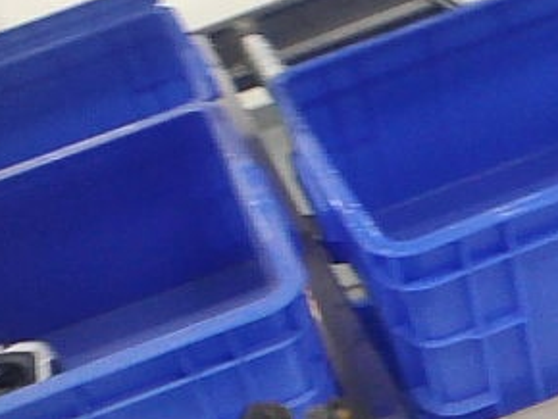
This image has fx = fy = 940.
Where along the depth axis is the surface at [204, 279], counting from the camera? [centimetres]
85.9 cm

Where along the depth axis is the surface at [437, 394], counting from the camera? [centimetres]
59.6 cm

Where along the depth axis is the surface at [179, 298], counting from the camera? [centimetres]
84.7 cm

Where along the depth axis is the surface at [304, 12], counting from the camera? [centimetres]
148.3 cm

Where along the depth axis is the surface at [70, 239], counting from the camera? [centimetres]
82.7 cm

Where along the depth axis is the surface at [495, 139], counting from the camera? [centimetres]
86.2 cm

